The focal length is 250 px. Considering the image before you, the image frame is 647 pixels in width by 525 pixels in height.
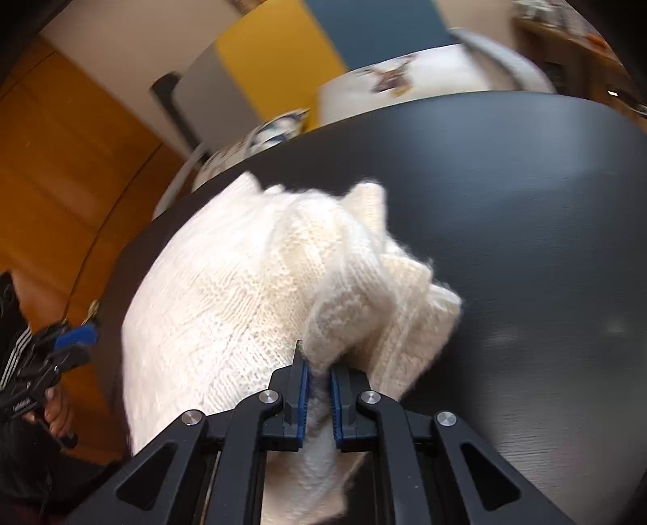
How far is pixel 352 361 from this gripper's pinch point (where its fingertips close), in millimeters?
30

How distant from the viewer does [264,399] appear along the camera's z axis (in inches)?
2.96

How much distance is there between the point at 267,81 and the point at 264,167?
1.923 ft

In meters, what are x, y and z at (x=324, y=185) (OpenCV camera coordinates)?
(0.006, -0.099, 0.245)

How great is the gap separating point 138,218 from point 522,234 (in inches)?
61.10

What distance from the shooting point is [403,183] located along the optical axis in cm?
19.0

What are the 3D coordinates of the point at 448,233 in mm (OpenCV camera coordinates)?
(88, -33, 150)

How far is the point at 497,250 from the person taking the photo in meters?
0.126

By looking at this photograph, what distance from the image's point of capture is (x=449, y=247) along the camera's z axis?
0.478 feet

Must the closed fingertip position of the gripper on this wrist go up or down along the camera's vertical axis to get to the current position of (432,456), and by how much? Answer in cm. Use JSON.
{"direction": "down", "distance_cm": 2.0}

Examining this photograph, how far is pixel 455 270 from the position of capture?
0.137 metres

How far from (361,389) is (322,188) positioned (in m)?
0.209

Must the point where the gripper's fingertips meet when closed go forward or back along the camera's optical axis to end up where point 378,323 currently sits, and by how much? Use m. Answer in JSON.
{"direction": "back", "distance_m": 0.033}

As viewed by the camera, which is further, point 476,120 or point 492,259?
point 476,120

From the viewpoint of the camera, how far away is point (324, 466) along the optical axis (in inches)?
3.54

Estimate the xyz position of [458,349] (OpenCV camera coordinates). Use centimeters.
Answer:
(7.6, 3.7, 11.6)

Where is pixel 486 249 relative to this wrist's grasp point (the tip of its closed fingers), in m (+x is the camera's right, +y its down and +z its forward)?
(0.105, -0.057, 0.001)

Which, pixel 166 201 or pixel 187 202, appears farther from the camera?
pixel 166 201

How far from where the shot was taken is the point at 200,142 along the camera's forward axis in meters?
0.978

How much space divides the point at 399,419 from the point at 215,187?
0.492m

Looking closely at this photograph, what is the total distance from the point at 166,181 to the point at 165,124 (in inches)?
15.20

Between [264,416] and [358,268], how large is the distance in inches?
2.42

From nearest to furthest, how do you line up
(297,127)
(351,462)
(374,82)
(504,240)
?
(351,462), (504,240), (374,82), (297,127)

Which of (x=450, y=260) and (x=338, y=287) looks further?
(x=450, y=260)

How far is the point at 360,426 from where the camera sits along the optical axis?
68 mm

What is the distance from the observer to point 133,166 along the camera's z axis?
41.29 inches

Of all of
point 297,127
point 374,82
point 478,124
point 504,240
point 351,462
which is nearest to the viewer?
point 351,462
